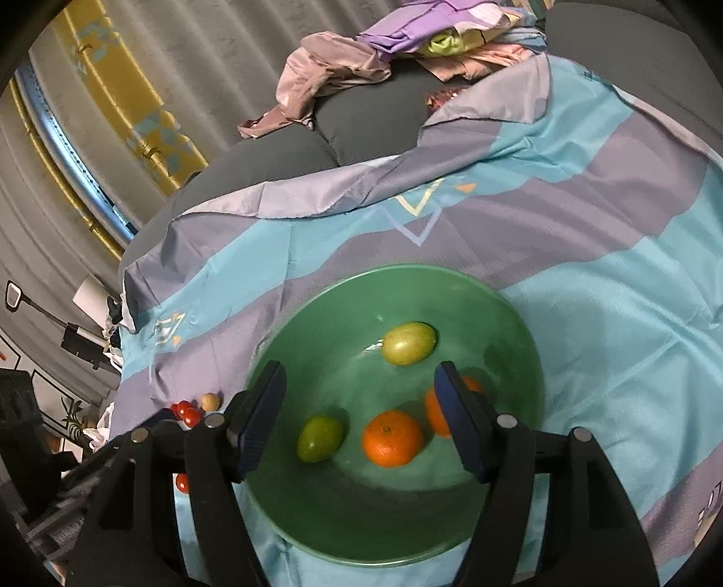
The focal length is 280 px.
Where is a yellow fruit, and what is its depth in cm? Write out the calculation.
Position in the image: (407, 343)
Opposite edges: (381, 352), (435, 334)
Size in the image = sqrt((435 - 381)^2 + (352 - 334)^2) = 57 px
Physical size ≈ 4.8 cm
Distance from the camera = focal length * physical size / size in the image = 280 * 4.8 / 57 = 23.6 cm
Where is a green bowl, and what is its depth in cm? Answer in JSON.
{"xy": [347, 510], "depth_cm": 15.5}
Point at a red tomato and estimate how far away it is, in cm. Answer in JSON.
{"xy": [192, 416], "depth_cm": 29.6}
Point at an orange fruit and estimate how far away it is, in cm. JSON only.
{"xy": [392, 439], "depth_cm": 16.6}
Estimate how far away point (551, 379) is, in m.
0.17
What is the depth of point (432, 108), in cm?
42.3
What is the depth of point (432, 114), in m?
0.43
